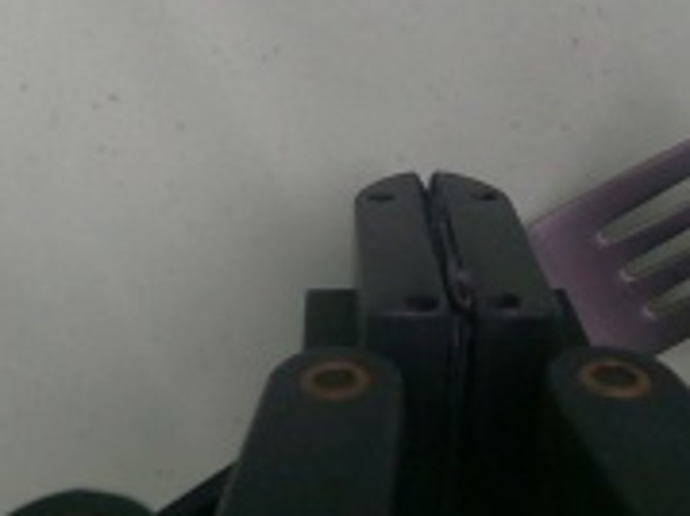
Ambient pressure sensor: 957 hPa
How far does the camera sit from pixel <129, 336>? 10.9 cm.
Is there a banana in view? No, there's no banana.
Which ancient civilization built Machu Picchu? Machu Picchu was built by the Inca in the 15th century.
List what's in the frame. A dark two-jaw gripper, part of a purplish fork, and a pale speckled surface.
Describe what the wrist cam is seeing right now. A dark gripper with its two jaws nearly closed reaches up from the bottom of the view over a pale, lightly speckled surface. A purplish fork is partly visible at the right edge, with its tines pointing out of frame. The rest of the surface looks mostly empty.
Farther one, pixel <495, 440> or pixel <121, 225>? Pixel <121, 225>.
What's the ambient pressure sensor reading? The ambient pressure sensor reads 957 hPa.
Taking depth into account, what's the distance between the point near <591, 263> and the point near <121, 21>? 6.7 cm.
Could you estimate how far the point near <591, 263> is from the camera? 9.7 cm.
